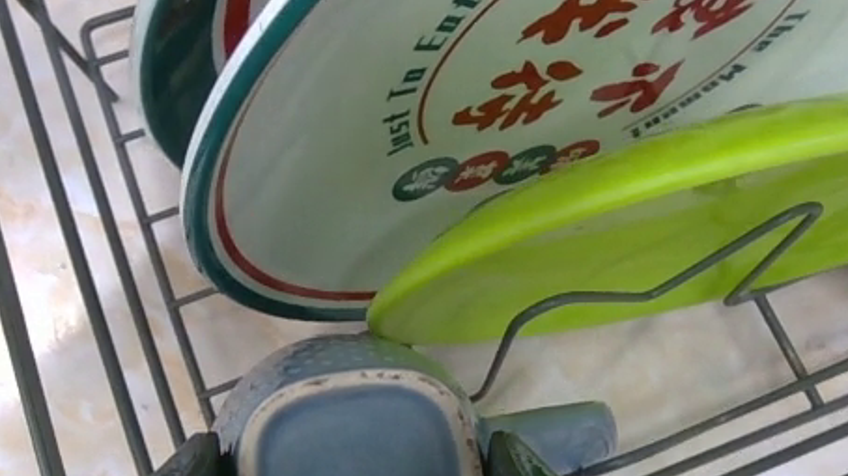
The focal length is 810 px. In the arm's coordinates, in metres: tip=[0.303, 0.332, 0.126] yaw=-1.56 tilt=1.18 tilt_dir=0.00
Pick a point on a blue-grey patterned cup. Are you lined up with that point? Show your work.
Blue-grey patterned cup: pixel (353, 434)
Going straight down, the gripper lands at: (363, 452)
Gap right in the image ≈ -0.002 m
Gap up in the image ≈ 0.001 m
Image right, in the arm's axes = (cos(yaw), sin(yaw)) = (cos(-1.56), sin(-1.56)) = (0.011, -1.000)
Image up, in the arm's axes = (-sin(yaw), cos(yaw)) = (1.000, 0.011)
Move = gap right × image right + gap up × image up = -0.002 × (0.011, -1.000) + 0.001 × (1.000, 0.011) = (0.001, 0.002) m
Goal = tip + move = (0.303, 0.332) + (0.001, 0.002) = (0.304, 0.334) m
Length of the move = √(0.001² + 0.002²) = 0.002 m
Lined up (within 0.02 m)? 0.002 < 0.02, so yes
